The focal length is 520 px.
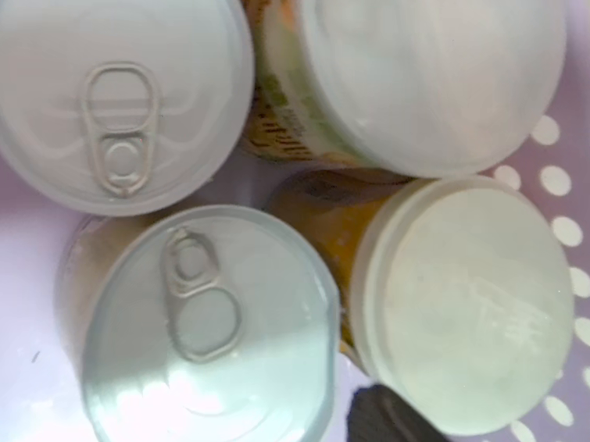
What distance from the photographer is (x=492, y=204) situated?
17.4cm

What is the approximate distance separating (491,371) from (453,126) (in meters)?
0.067

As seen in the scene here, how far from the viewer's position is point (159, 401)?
14.3cm

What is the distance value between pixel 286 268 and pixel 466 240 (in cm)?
5.0

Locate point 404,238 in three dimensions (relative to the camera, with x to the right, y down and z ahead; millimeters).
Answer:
(27, 3, 161)

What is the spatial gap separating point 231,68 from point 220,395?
0.083m

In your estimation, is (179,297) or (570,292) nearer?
(179,297)

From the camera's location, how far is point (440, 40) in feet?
0.472

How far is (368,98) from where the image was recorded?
13.9 centimetres

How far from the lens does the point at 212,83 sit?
0.461ft

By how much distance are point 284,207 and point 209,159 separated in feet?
0.233

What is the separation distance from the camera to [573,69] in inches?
7.03

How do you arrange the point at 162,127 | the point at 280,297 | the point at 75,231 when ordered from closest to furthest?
the point at 162,127 → the point at 280,297 → the point at 75,231

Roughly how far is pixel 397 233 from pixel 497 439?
120 millimetres

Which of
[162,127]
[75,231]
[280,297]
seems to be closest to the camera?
[162,127]

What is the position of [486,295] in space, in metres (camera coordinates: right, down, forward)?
(0.048, 0.017, 0.175)

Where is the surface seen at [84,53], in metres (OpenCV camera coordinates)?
(-0.052, -0.039, 0.123)

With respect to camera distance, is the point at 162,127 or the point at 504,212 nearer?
the point at 162,127

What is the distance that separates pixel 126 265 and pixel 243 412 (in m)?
0.050

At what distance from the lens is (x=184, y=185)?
0.457 feet

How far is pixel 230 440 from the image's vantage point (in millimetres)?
155

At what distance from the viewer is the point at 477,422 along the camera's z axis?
0.178m

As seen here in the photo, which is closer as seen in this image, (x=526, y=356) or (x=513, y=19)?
(x=513, y=19)
